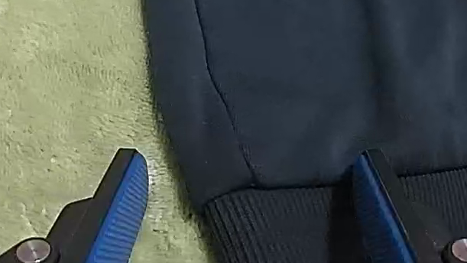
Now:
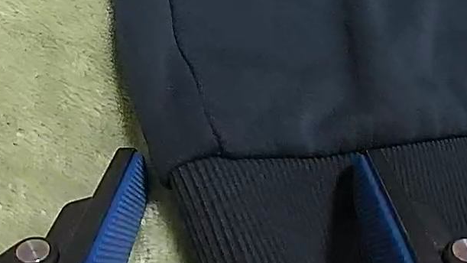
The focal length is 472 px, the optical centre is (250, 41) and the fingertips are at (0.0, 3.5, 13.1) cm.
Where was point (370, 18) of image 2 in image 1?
[393, 45]
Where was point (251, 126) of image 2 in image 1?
[283, 156]
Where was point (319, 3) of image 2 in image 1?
[344, 30]
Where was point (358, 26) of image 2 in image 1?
[382, 52]
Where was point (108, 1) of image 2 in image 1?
[141, 30]
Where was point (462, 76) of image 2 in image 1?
out of view
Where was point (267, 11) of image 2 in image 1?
[296, 43]
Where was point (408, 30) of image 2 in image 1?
[430, 56]
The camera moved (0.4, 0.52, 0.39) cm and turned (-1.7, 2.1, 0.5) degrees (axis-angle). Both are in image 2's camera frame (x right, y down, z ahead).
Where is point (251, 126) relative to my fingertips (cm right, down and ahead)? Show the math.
In image 1: (283, 156)
Lens distortion: too large to triangulate
Depth by eye ≈ 11.7 cm
Right of the camera = (x - centre x) · depth / focal length = (251 - 250) · 11.7 / 472 = 0.0 cm
Down from the camera = (y - centre y) · depth / focal length = (126 - 41) · 11.7 / 472 = 2.1 cm
Offset = (right, down, depth) - fingertips = (0.0, 2.1, 11.7) - (0.0, 3.5, 13.1) = (0.0, -1.4, -1.4) cm
If I closed now, would that point be between the fingertips? maybe
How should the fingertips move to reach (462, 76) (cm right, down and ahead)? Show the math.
In image 1: out of view, so can't triangulate
Depth by eye ≈ 14.5 cm
Right of the camera ≈ 7.0 cm
Down from the camera ≈ 1.1 cm
Offset = (right, down, depth) - fingertips = (7.0, 1.1, 14.5) - (0.0, 3.5, 13.1) = (7.0, -2.4, 1.4) cm
If I closed now, would that point be between the fingertips? no
